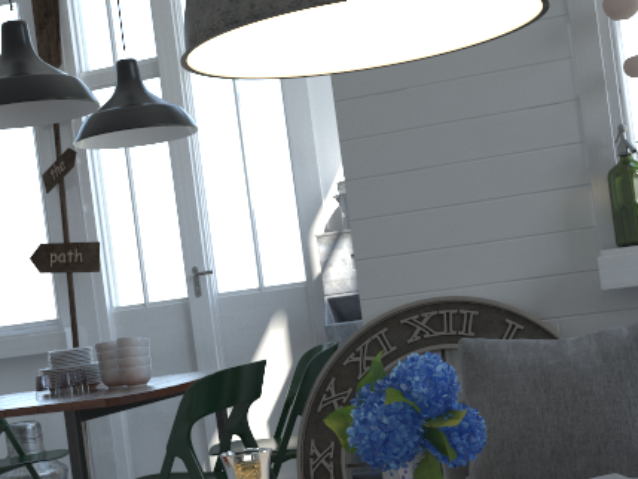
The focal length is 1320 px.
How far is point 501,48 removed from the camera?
4774 mm

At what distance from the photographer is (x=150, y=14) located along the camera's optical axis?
305 inches

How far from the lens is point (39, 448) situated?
7.30 m

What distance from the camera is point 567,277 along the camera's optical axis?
15.4 ft

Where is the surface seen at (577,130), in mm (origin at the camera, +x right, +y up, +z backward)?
(890, 375, -4699)

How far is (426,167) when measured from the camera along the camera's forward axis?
4.84 meters

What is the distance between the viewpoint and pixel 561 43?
15.5 feet

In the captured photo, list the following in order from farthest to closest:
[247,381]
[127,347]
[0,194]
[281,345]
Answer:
[0,194] → [281,345] → [127,347] → [247,381]

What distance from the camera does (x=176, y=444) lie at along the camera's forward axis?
4.47 metres

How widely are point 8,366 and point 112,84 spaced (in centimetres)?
183

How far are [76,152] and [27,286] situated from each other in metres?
0.98

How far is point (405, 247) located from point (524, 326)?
52cm

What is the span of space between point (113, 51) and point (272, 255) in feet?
5.10

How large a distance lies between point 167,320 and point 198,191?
781 mm

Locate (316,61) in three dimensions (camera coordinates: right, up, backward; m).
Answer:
(-0.01, 0.33, -2.48)

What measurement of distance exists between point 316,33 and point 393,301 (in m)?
2.48

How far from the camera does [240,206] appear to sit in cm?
759

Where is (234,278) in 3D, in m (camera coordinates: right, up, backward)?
(-0.49, -0.23, -7.59)

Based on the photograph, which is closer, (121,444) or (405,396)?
(405,396)

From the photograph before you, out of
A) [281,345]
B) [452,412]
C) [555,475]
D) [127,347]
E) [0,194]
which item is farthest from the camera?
[0,194]

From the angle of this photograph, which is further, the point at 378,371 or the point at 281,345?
the point at 281,345

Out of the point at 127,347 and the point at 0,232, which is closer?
the point at 127,347

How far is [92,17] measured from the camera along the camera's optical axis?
7854 mm
